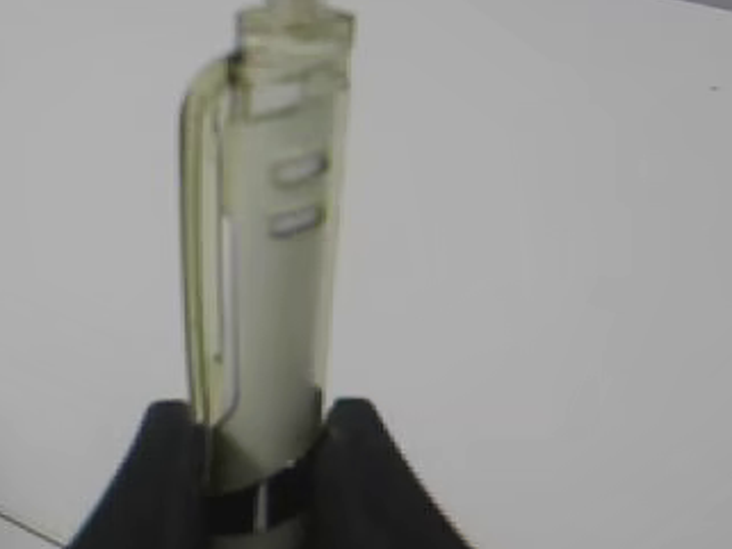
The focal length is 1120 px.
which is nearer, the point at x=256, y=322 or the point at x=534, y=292 the point at x=256, y=322
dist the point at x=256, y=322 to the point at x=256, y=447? 13 millimetres
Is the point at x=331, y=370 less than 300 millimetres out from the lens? no
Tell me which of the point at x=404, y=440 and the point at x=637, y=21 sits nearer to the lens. the point at x=404, y=440
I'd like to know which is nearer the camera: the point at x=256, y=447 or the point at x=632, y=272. the point at x=256, y=447
